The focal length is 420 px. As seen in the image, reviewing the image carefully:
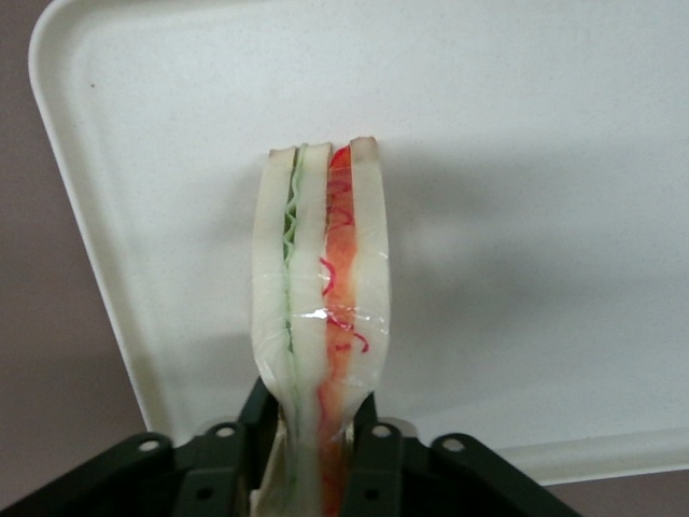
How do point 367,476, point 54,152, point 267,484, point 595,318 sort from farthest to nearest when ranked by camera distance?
point 595,318 → point 54,152 → point 267,484 → point 367,476

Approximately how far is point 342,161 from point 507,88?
8.0cm

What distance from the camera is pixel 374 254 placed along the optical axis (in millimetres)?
137

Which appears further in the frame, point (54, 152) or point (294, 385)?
point (54, 152)

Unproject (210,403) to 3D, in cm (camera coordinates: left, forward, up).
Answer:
(7.4, 22.5, -7.5)

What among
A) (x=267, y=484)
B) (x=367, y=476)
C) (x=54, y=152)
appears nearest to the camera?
(x=367, y=476)

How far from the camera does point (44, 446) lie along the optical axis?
0.23 meters

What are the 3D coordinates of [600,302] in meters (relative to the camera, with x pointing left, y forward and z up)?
(-0.129, 0.212, -0.019)

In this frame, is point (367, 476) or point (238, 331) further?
point (238, 331)

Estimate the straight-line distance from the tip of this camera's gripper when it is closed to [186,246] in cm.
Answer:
9.4

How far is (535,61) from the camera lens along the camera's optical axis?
17.6cm

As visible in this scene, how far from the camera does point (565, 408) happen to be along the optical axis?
0.23 metres

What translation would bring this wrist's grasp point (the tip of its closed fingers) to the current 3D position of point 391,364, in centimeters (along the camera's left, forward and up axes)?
(-3.5, 5.6, 0.0)

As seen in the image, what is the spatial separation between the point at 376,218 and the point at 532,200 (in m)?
0.09

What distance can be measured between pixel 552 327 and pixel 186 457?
0.18 metres

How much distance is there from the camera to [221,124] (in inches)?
7.07

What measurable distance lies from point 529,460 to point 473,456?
17.0cm

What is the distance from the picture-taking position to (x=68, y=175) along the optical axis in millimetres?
182

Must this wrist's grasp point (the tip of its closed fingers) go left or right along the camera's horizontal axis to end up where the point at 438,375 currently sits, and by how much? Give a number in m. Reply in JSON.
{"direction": "right", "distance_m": 0.061}

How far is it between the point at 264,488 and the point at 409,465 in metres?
0.05

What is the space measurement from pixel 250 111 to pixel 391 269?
9.6 cm

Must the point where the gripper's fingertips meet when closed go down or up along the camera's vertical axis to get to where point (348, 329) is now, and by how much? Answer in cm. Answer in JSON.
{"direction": "up", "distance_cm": 3.2}

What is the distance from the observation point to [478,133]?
0.18 metres

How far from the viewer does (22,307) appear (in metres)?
0.21

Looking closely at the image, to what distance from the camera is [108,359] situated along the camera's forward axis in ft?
0.71

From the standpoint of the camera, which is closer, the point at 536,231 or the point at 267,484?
the point at 267,484

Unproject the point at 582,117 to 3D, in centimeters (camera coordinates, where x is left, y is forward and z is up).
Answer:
(-10.4, 18.3, 6.5)
